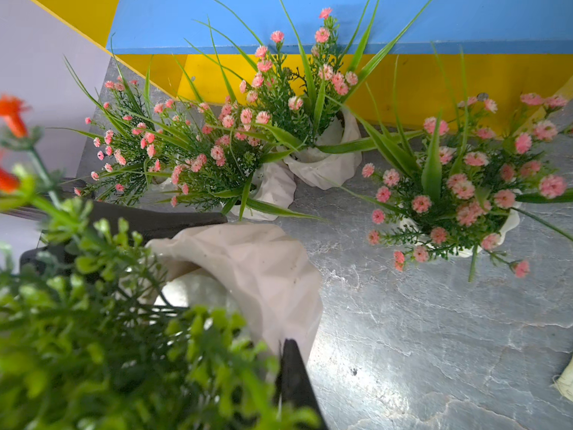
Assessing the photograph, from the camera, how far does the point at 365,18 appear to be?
0.20 meters

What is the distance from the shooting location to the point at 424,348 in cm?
28.7

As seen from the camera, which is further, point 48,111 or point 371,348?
point 48,111

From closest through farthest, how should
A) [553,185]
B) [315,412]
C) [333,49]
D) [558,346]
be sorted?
[315,412] → [553,185] → [333,49] → [558,346]

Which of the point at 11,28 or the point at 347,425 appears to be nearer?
the point at 347,425

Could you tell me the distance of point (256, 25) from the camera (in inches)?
9.16

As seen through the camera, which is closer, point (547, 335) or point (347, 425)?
point (547, 335)

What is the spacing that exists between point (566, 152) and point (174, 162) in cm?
37.5

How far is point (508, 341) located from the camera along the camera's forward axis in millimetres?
265

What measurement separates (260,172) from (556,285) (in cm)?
30.0

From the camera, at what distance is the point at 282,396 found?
7.0 centimetres

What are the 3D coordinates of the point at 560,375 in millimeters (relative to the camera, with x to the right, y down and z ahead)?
(242, 133, 250)

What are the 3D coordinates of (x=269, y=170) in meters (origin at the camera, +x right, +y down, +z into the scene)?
(-0.020, -0.048, 0.291)

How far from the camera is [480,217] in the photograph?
16.7 cm

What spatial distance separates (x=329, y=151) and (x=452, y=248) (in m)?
0.13

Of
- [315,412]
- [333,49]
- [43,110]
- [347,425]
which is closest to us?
[315,412]

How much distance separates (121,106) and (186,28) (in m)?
0.12

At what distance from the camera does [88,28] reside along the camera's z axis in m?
0.31

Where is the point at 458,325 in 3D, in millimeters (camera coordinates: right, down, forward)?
(175, 106, 280)

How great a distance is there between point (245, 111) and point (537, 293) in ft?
1.01

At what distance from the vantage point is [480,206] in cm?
16.3

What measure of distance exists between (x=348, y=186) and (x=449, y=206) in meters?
0.16

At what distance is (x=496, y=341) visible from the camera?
26.8 centimetres
